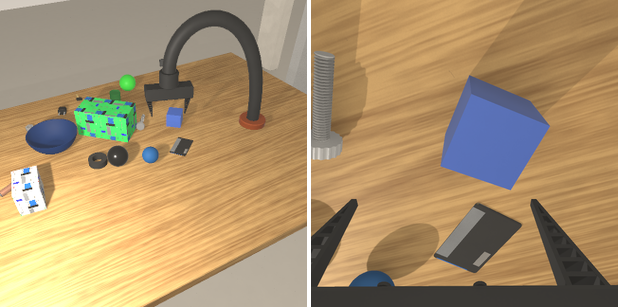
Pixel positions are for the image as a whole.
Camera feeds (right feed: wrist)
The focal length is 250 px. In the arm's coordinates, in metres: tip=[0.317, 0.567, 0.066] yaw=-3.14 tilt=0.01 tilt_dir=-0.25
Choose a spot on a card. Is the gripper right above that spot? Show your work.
Card: pixel (477, 238)
Where the gripper would land: (449, 155)
Offset right in the image ~ 0.027 m
Offset up in the image ~ -0.096 m
Image right, in the arm's axes = (cos(yaw), sin(yaw)) = (cos(-3.14), sin(-3.14)) = (-1.000, -0.002)
Image up, in the arm's axes = (-sin(yaw), cos(yaw)) = (0.002, -1.000)
Move = offset right * image right + offset up * image up = 0.027 * (-1.000, -0.002) + (-0.096) * (0.002, -1.000) = (-0.027, 0.096) m
New position = tip + move = (0.317, 0.567) + (-0.027, 0.096) = (0.290, 0.663) m
Distance to move = sqrt((-0.027)**2 + 0.096**2) = 0.100 m
Lined up (within 0.02 m)? 0.100 >= 0.02, so no
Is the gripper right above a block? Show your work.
Block: pixel (492, 134)
Where the gripper would land: (449, 155)
Offset right in the image ~ 0.028 m
Offset up in the image ~ 0.042 m
Image right, in the arm's axes = (cos(yaw), sin(yaw)) = (cos(-3.14), sin(-3.14)) = (-1.000, -0.002)
Image up, in the arm's axes = (-sin(yaw), cos(yaw)) = (0.002, -1.000)
Move = offset right * image right + offset up * image up = 0.028 * (-1.000, -0.002) + 0.042 * (0.002, -1.000) = (-0.028, -0.042) m
New position = tip + move = (0.317, 0.567) + (-0.028, -0.042) = (0.289, 0.525) m
Distance to move = sqrt((-0.028)**2 + (-0.042)**2) = 0.050 m
Lined up (within 0.02 m)? 0.050 >= 0.02, so no
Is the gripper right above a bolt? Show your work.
Bolt: pixel (322, 108)
Where the gripper would land: (449, 155)
Offset right in the image ~ -0.083 m
Offset up in the image ~ 0.046 m
Image right, in the arm's axes = (cos(yaw), sin(yaw)) = (cos(-3.14), sin(-3.14)) = (-1.000, -0.002)
Image up, in the arm's axes = (-sin(yaw), cos(yaw)) = (0.002, -1.000)
Move = offset right * image right + offset up * image up = -0.083 * (-1.000, -0.002) + 0.046 * (0.002, -1.000) = (0.083, -0.046) m
New position = tip + move = (0.317, 0.567) + (0.083, -0.046) = (0.400, 0.521) m
Distance to move = sqrt(0.083**2 + (-0.046)**2) = 0.095 m
Lined up (within 0.02 m)? 0.095 >= 0.02, so no
